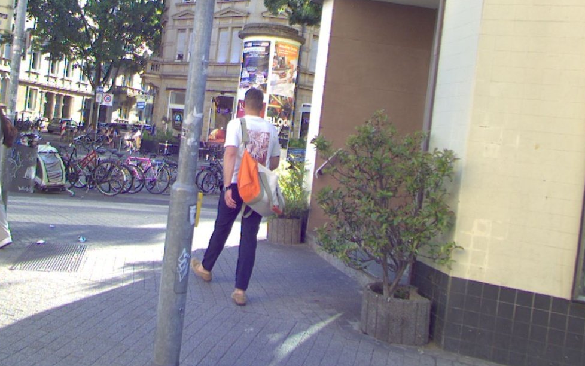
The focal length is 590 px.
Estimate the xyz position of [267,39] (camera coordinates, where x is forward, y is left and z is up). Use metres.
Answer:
(13.96, 0.63, 3.29)

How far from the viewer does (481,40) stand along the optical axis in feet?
14.2

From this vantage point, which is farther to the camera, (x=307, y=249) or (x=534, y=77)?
(x=307, y=249)

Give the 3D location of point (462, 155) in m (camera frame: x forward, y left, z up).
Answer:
(4.46, -1.18, 0.19)

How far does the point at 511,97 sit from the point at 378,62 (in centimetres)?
357

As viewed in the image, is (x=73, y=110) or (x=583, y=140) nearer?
(x=583, y=140)

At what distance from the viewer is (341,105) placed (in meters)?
7.72

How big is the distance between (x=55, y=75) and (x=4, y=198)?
49.9 m

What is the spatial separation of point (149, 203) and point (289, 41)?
5157mm

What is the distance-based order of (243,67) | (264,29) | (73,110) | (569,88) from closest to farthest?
(569,88) < (264,29) < (243,67) < (73,110)

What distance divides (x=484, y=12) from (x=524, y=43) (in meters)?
0.33

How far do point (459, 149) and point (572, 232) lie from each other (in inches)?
33.8

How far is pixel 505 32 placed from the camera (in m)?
4.31

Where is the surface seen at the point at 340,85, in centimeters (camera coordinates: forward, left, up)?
(767, -58, 120)

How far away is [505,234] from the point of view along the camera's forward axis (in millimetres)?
4365

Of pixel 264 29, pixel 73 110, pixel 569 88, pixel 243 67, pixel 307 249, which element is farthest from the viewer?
pixel 73 110

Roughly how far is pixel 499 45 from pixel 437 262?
5.12ft

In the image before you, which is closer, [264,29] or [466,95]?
[466,95]

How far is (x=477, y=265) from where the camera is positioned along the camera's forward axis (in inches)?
173

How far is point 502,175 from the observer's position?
14.3 ft

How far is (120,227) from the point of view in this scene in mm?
8031

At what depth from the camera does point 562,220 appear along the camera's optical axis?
4273mm

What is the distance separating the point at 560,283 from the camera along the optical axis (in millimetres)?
4272
